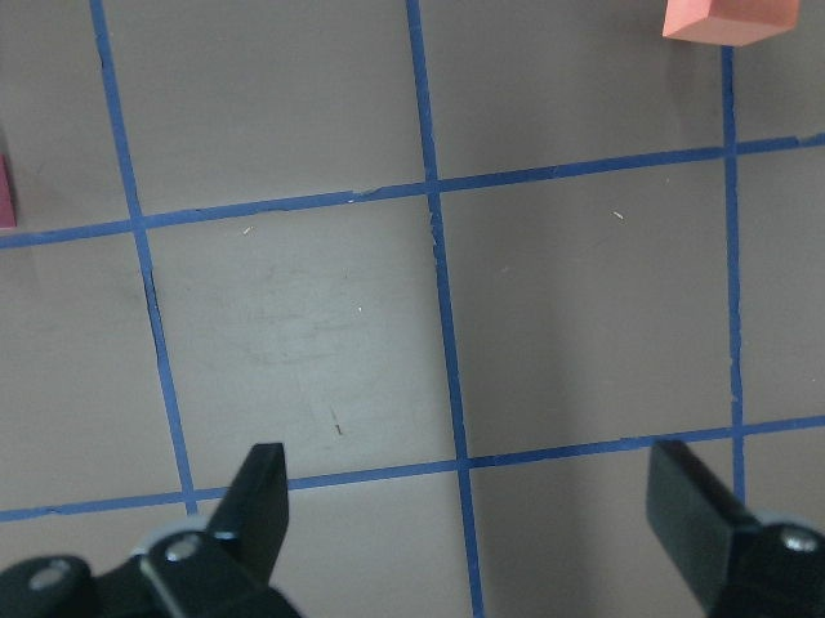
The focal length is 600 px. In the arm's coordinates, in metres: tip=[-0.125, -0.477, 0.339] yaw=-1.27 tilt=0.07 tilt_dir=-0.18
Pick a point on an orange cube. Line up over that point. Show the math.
Orange cube: at (719, 22)
Going straight down, the gripper lands at: (433, 293)
Gap right in the picture ≈ 0.192 m
Gap up in the picture ≈ 0.187 m
Picture right, in the arm's axes = (cos(yaw), sin(yaw)) = (cos(-1.27), sin(-1.27)) = (0.296, -0.955)
Picture up, in the arm's axes = (-sin(yaw), cos(yaw)) = (0.955, 0.296)
Move = gap right × picture right + gap up × picture up = 0.192 × (0.296, -0.955) + 0.187 × (0.955, 0.296) = (0.235, -0.128) m
Goal = tip + move = (-0.125, -0.477) + (0.235, -0.128) = (0.110, -0.605) m
Length of the move = √(0.235² + (-0.128)²) = 0.268 m
Lined up to begin with (within 0.02 m)? 0.268 ≥ 0.02, so no
